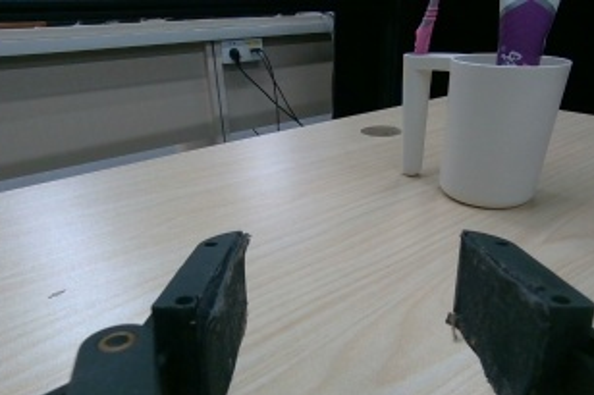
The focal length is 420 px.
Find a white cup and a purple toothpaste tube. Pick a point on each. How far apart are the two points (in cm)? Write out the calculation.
White cup: at (504, 97), depth ≈ 26.0 cm
Purple toothpaste tube: at (523, 41), depth ≈ 27.0 cm
Difference in the image plane ≈ 4.3 cm
Depth difference = 27.0 - 26.0 = 1.0 cm
Total distance = sqrt(difference in the image plane^2 + depth difference^2) = sqrt(4.3^2 + 1.0^2) = 4.4 cm
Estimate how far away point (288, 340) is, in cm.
19.2
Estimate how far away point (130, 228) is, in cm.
29.3
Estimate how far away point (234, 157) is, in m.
0.424
